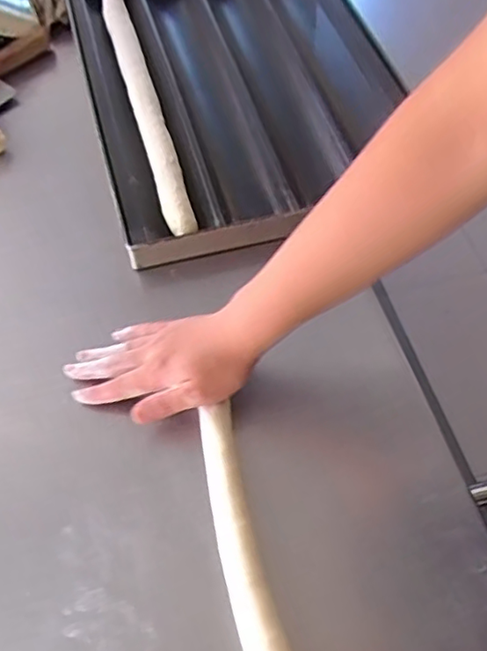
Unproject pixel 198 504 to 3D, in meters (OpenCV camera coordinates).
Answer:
(-0.042, 0.166, 0.528)

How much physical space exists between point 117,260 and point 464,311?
1367mm

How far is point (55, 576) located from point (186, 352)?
23.5 centimetres

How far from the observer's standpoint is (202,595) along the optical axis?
47.1 centimetres

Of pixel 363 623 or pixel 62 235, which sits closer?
pixel 363 623

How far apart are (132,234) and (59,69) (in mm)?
431

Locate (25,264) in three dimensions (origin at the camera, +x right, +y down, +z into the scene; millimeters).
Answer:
(-257, -64, 733)

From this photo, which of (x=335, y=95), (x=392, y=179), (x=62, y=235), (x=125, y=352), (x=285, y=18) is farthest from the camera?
(x=335, y=95)

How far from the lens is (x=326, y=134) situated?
1325mm

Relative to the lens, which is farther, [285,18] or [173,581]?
[285,18]

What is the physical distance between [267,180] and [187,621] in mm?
544

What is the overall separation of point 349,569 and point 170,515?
170 mm

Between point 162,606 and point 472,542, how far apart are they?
27.4 cm

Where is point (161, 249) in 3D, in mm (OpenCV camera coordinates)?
(-94, -78, 714)

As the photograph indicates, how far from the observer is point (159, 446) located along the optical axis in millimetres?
570

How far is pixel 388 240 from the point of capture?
0.489m

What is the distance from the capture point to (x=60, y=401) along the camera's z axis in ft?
2.037

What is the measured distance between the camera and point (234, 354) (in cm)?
54.5

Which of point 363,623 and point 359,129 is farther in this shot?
point 359,129

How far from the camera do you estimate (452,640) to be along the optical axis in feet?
1.443

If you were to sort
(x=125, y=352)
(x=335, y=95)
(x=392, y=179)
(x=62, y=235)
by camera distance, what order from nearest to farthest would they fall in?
(x=392, y=179)
(x=125, y=352)
(x=62, y=235)
(x=335, y=95)

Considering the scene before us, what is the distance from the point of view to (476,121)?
43.1 centimetres

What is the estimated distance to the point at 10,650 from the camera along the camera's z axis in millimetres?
448
